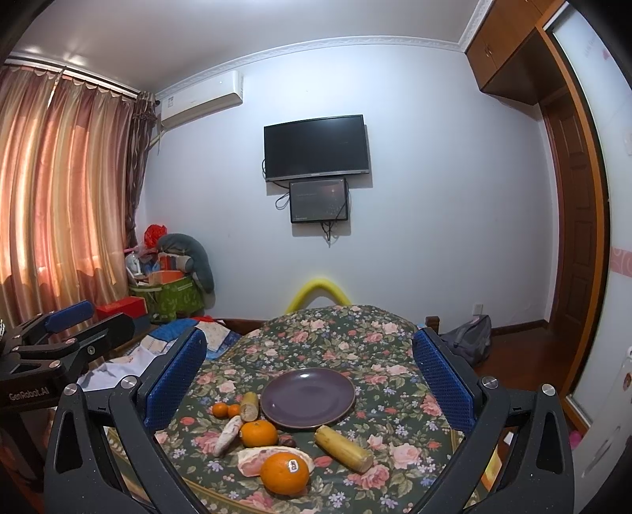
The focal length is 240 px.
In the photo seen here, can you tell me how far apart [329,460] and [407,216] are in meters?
1.572

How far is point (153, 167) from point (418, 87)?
8.116 ft

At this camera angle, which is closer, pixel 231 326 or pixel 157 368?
pixel 157 368

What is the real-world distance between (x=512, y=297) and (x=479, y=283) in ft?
1.344

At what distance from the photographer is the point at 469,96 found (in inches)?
51.24

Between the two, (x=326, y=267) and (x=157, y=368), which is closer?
(x=157, y=368)

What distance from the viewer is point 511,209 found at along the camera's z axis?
1.387 metres

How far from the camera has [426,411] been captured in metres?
0.383

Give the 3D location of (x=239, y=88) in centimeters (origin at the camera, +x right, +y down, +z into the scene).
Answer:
(-57.0, -142.4, 157.5)

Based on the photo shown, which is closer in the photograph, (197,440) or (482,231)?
(197,440)

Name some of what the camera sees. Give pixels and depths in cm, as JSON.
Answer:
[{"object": "pomelo wedge", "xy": [252, 461], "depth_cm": 27.4}, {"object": "empty purple plate", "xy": [308, 397], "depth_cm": 46.4}, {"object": "floral cloth", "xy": [340, 328], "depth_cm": 83.3}, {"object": "bag", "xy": [470, 340], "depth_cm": 125.3}]

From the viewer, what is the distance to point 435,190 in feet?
4.946

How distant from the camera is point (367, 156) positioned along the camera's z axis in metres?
1.505

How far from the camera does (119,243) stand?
1.575 meters

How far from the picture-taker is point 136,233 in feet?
6.282

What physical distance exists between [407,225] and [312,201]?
0.673 meters

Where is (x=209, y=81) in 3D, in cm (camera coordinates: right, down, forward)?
(-85.3, -155.5, 154.7)

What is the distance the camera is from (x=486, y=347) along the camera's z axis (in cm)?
125.1
